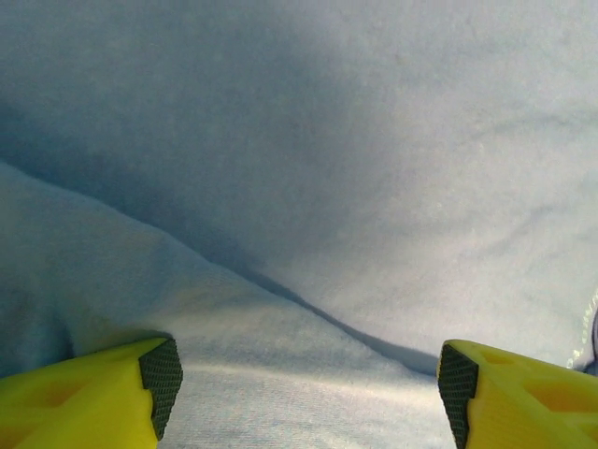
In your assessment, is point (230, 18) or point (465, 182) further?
point (465, 182)

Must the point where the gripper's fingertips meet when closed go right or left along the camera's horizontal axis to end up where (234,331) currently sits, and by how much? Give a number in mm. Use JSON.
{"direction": "left", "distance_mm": 19}

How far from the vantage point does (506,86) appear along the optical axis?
155 millimetres

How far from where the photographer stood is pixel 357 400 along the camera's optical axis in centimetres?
13.4

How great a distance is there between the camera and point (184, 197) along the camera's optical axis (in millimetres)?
93

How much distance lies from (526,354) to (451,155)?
0.130m

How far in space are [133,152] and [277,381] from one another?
80mm

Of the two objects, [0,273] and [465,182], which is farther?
[465,182]

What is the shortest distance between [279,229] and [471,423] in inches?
2.61

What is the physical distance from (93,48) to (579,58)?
220 millimetres

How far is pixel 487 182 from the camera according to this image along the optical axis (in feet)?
0.517

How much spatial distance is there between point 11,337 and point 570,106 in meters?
0.243

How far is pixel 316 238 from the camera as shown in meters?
0.115

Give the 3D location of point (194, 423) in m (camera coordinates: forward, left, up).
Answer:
(0.100, 0.029, -0.055)

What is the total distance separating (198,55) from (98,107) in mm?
27

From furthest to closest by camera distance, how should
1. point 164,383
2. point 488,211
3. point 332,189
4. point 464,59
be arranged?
point 488,211 > point 464,59 > point 332,189 > point 164,383

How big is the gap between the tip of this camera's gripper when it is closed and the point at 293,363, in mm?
26

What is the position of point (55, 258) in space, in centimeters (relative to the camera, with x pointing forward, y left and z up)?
(7.8, 5.2, -0.7)

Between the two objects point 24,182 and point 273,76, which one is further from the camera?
point 273,76

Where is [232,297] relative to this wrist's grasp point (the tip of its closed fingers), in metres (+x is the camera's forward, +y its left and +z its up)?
(0.008, 0.020, 0.014)

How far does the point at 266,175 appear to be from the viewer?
103mm

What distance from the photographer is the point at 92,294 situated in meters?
0.081

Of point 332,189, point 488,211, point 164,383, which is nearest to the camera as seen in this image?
point 164,383

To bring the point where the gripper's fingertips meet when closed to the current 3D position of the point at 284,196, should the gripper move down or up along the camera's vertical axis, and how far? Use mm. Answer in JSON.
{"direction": "up", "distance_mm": 42}

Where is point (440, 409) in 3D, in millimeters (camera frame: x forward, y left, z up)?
(162, -64, -83)

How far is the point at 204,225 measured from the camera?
0.096m

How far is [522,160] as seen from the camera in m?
0.170
